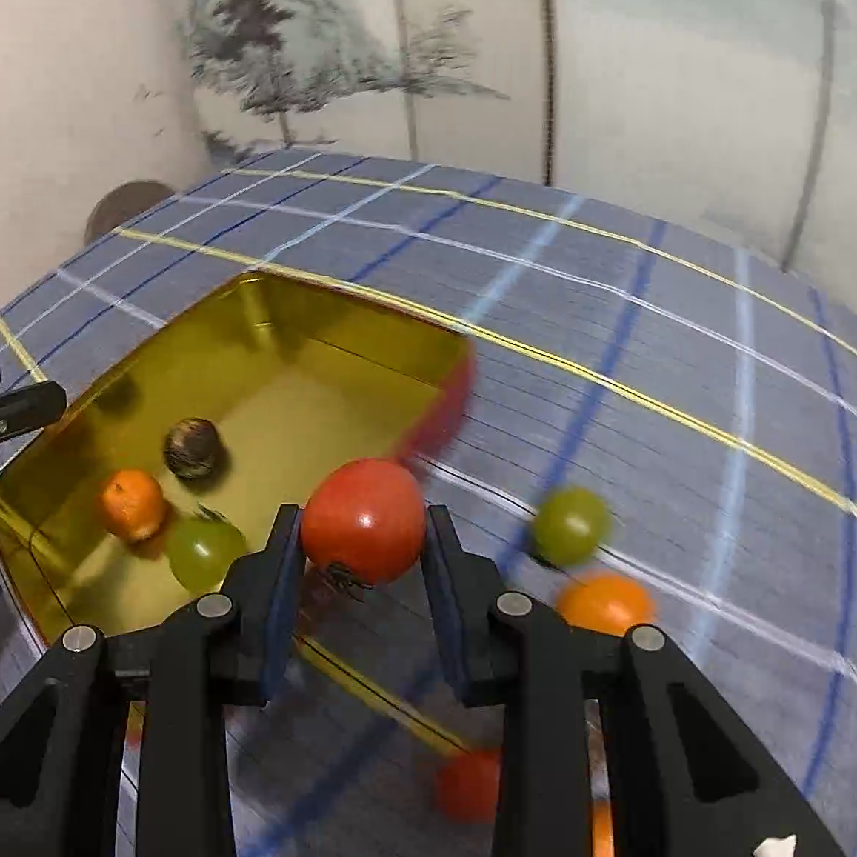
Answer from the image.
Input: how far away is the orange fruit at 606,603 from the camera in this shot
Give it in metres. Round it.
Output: About 0.14 metres
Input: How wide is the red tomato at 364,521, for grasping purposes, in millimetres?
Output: About 29 millimetres
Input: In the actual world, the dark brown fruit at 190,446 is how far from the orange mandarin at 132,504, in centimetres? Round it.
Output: About 5 centimetres
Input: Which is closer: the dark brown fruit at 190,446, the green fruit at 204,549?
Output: The green fruit
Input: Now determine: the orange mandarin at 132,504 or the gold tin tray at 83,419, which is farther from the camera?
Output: The gold tin tray
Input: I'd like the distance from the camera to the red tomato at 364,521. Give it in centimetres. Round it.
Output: About 10 centimetres
